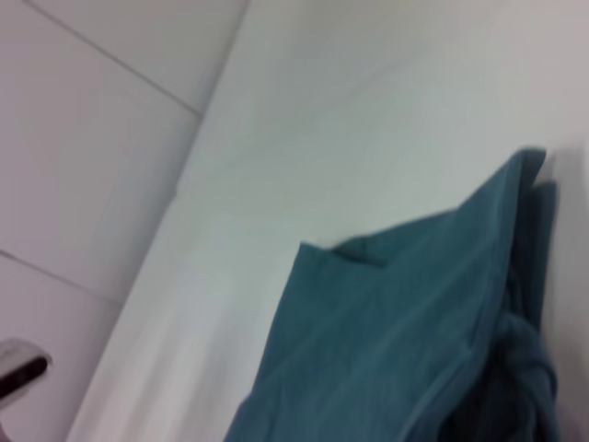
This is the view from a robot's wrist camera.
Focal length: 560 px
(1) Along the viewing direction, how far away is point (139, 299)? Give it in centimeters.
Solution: 89.3 centimeters.
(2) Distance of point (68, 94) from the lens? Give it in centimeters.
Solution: 97.9 centimeters.
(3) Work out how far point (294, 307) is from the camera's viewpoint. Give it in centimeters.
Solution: 46.5 centimeters.
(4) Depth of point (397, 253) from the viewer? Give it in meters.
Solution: 0.412 meters.
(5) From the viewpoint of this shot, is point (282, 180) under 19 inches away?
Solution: No.
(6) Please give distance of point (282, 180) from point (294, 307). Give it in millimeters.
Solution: 231 millimeters.
